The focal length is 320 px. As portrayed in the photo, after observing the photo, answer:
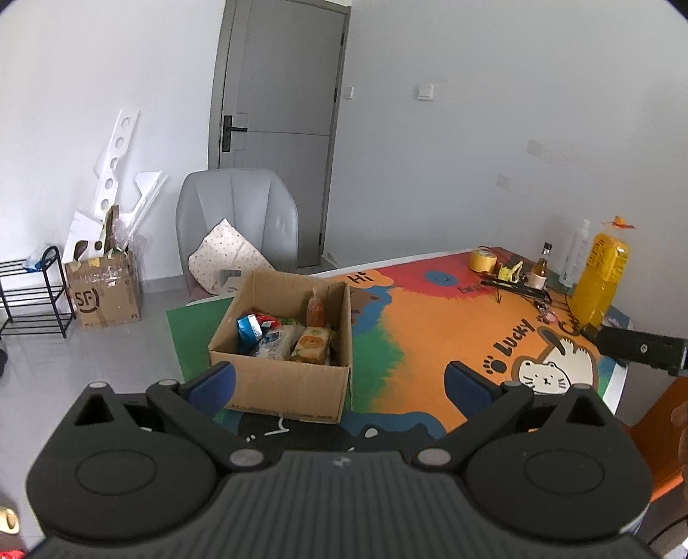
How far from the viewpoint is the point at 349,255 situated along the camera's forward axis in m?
2.211

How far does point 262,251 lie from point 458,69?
1231 millimetres

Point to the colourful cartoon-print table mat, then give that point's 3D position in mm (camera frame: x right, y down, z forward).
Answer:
(434, 326), at (181, 75, 600)

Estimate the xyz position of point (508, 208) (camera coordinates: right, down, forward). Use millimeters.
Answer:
(691, -325, 1160)

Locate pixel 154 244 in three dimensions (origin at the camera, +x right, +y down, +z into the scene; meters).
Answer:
(-1.174, -0.271, 1.770)

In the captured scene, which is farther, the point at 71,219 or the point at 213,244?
the point at 71,219

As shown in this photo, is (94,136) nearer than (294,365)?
No

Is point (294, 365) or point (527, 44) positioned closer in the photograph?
point (294, 365)

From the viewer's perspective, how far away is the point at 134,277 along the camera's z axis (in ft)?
5.104

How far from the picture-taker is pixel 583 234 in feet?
2.654

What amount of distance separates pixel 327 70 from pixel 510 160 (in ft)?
4.787

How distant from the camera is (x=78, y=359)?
122.4 centimetres

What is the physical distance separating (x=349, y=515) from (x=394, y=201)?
5.895ft

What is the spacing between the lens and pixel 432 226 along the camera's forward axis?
60.53 inches

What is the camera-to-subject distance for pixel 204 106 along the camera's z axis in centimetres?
156.0

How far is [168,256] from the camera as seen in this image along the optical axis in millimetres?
1859

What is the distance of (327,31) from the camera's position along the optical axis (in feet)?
5.529

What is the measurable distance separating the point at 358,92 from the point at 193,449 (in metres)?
2.184
